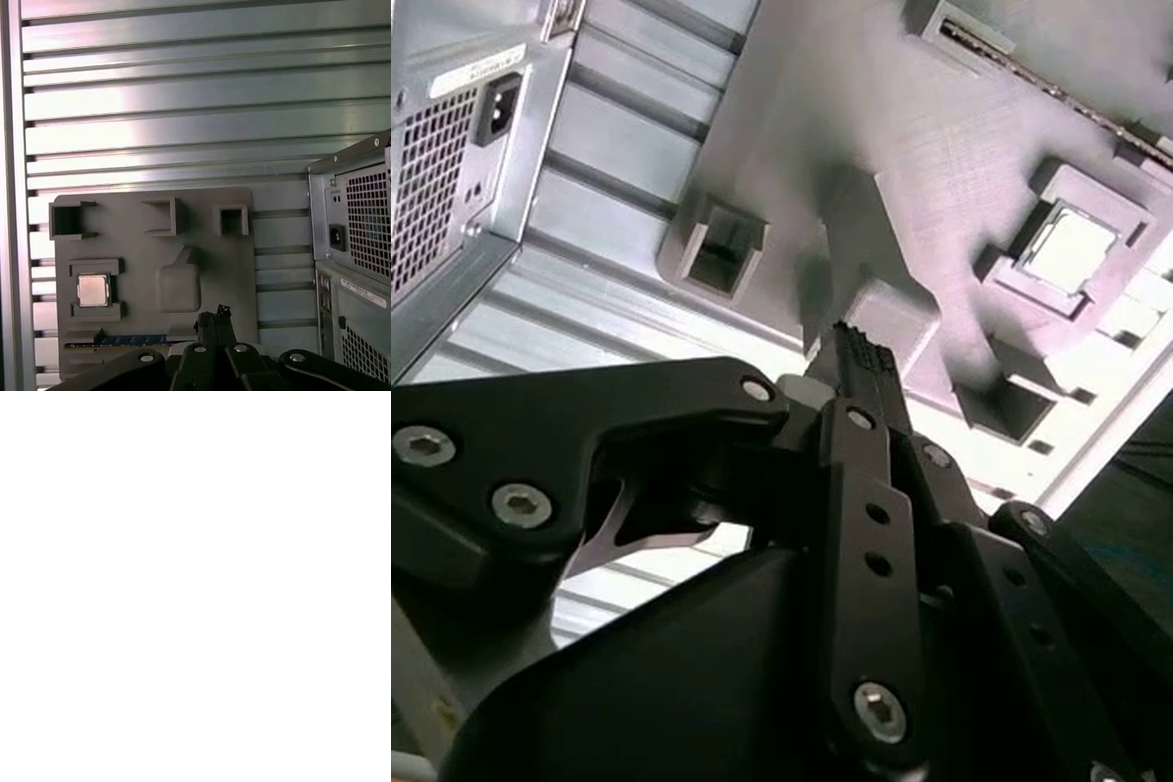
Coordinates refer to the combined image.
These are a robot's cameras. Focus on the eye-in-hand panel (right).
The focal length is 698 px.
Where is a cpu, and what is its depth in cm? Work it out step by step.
Pixel: (1069, 245)
Edge pixels: (1048, 284), (1084, 218)
Apparent span = sqrt((1084 - 1048)^2 + (284 - 218)^2) = 75 px
Physical span ≈ 3.4 cm
Depth = focal length * physical span / apparent span = 698 * 3.4 / 75 = 31.6 cm
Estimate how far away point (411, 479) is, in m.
0.072
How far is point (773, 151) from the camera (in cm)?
31.3
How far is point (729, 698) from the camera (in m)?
0.068
